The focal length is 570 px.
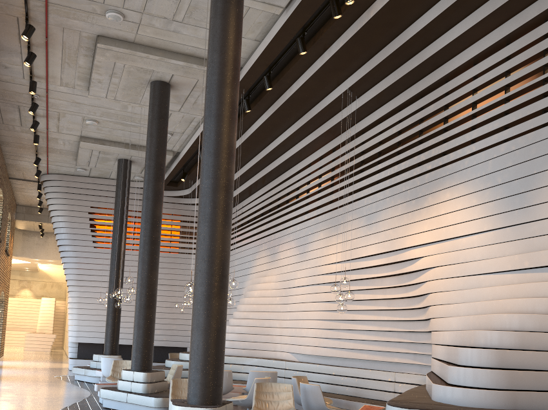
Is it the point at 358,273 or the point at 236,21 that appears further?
the point at 358,273

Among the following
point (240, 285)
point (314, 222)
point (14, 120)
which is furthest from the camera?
point (240, 285)

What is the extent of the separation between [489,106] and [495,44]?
752 millimetres

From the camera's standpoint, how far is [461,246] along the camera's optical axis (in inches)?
296

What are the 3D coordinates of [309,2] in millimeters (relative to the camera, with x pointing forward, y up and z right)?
(8104, 2697, 481)

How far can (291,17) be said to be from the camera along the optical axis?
848cm

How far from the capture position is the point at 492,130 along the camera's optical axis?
735 cm

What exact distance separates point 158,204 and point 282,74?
10.4 ft

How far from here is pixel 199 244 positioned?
6050mm

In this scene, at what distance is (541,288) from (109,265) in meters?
14.6

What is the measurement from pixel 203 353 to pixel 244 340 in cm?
764

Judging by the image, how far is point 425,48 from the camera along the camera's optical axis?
835 cm

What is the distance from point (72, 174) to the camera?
1802cm

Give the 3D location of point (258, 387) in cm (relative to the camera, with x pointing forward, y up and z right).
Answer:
(794, -263, -23)

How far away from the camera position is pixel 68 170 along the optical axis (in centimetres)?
1759

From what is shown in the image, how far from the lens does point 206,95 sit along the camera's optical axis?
6452mm

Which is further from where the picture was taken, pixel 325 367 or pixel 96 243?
pixel 96 243

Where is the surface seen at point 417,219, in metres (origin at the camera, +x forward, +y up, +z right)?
(8.50, -0.22, 2.13)

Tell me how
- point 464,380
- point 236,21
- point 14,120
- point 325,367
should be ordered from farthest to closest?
point 14,120 > point 325,367 > point 236,21 > point 464,380

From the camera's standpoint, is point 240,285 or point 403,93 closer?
point 403,93

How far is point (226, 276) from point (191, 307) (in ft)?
41.1

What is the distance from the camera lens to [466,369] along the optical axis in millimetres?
5098

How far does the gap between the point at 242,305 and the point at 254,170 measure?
11.3 feet
